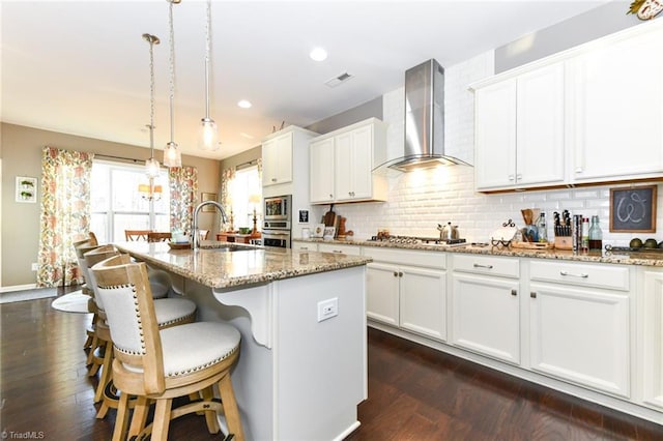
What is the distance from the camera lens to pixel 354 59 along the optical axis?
2932 mm

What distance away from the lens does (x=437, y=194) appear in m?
3.23

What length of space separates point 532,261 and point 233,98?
3751 millimetres

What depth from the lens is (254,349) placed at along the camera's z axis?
1.38 metres

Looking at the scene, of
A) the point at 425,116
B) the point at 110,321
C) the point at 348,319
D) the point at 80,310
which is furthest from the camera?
the point at 80,310

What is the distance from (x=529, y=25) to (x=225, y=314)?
10.6 feet

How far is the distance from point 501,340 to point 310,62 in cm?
305

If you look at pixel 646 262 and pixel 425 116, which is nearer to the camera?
pixel 646 262

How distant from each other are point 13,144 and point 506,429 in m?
7.39

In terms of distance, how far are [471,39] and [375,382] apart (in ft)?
9.86

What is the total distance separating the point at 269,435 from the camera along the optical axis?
4.20ft

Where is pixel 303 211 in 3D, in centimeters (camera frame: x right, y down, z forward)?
(-42, -13, 425)

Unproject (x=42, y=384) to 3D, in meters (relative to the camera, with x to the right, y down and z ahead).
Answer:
(-2.04, 1.16, 2.06)

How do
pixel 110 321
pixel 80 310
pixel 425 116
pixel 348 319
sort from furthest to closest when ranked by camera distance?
pixel 80 310
pixel 425 116
pixel 348 319
pixel 110 321

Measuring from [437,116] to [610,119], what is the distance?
55.2 inches

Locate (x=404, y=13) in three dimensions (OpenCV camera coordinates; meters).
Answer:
(0.57, -1.63, 2.29)

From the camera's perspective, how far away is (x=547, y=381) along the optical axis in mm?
2033

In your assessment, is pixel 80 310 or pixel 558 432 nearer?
pixel 558 432

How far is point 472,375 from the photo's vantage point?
220cm

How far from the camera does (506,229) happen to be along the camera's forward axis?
254cm

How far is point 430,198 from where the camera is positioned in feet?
10.8

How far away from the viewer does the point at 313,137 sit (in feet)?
14.3

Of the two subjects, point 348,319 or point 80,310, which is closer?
point 348,319
